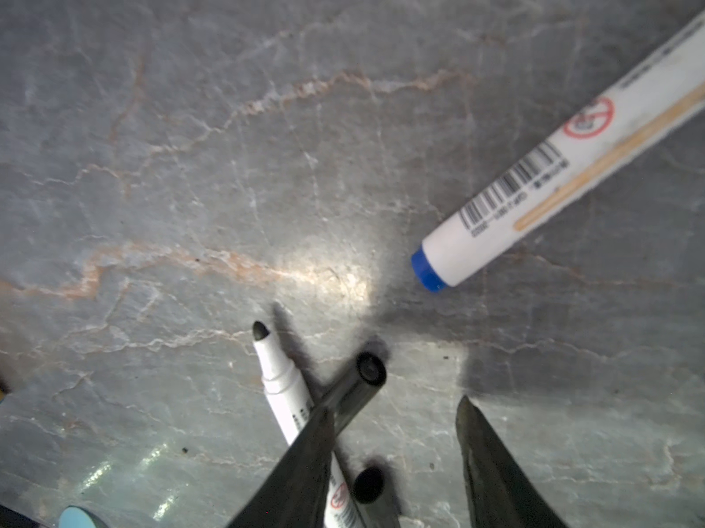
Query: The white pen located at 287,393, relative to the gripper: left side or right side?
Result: Going by the photo, left.
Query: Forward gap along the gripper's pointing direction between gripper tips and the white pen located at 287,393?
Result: 1.5 cm along the approach axis.
